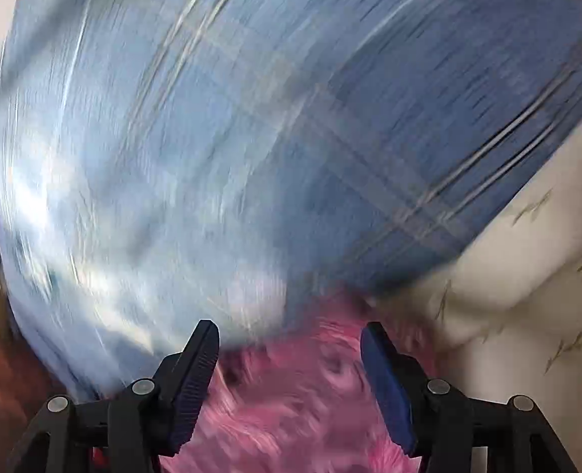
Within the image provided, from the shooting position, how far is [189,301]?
0.229m

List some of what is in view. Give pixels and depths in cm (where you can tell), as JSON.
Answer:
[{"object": "blue plaid quilt", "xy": [260, 113], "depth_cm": 13.3}, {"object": "cream sheet", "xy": [581, 304]}]

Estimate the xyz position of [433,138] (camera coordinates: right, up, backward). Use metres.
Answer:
(0.061, 0.042, -0.117)

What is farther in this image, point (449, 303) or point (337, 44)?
point (449, 303)

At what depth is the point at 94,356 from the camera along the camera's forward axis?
38.3cm

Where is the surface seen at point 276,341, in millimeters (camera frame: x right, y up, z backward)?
(-11, -80, -226)

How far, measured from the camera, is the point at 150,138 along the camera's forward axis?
6.23 inches

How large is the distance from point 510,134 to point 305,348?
183 mm

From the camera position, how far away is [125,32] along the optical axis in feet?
0.412

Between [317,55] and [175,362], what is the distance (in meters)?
0.126

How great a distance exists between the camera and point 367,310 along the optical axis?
0.174m

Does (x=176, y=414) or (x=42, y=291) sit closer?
(x=176, y=414)

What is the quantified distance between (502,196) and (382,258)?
71 mm

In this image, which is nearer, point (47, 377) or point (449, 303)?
point (449, 303)

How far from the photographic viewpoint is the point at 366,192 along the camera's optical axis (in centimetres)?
14.1

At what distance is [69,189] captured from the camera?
0.205 metres

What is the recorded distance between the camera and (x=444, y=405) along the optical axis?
0.202 feet

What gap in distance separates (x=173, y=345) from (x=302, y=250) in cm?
19.1
